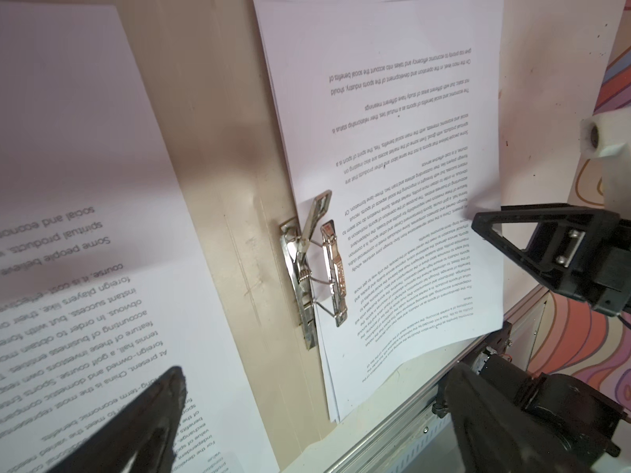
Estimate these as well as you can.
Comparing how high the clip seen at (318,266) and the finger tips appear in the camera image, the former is higher.
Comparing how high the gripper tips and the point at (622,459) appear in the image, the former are higher.
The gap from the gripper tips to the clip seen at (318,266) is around 9.6 centimetres.
